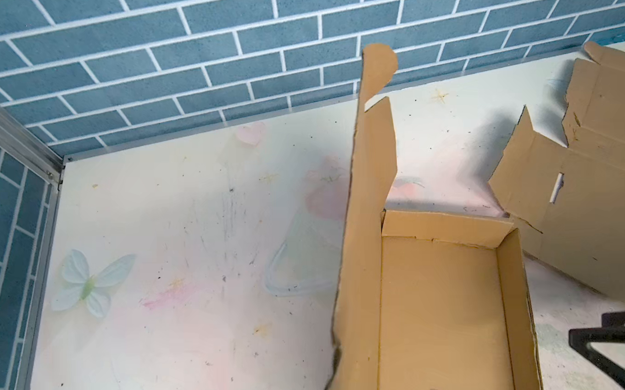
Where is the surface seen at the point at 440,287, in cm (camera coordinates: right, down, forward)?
(16.8, 11.5, 39.1)

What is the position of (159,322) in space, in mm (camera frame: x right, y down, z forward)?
(-199, 157, 395)

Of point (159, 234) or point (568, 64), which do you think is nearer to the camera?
point (159, 234)

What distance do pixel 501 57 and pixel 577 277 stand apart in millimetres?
419

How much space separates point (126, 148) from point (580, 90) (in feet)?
2.579

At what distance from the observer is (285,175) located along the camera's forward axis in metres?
0.498

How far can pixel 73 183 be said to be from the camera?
0.521 meters

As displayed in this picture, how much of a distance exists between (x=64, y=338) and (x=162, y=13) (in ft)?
1.371

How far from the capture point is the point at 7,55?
1.437ft

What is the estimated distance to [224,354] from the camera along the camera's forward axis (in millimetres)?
369

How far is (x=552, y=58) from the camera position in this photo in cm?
58.9

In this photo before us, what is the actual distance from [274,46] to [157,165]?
26.1 cm

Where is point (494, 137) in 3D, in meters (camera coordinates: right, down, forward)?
(0.297, -0.085, 0.507)

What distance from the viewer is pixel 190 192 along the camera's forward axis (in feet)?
1.623

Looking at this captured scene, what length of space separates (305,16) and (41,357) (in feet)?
1.831

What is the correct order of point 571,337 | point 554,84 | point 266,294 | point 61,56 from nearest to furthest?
point 571,337 < point 266,294 < point 61,56 < point 554,84

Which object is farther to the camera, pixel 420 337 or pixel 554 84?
pixel 554 84

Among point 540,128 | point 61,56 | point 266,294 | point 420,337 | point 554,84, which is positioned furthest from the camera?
point 554,84

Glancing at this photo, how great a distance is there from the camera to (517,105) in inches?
21.20

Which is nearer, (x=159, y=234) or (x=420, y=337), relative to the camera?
(x=420, y=337)

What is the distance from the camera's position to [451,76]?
1.934ft

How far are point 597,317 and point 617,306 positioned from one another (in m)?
0.030

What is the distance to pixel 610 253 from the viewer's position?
397mm
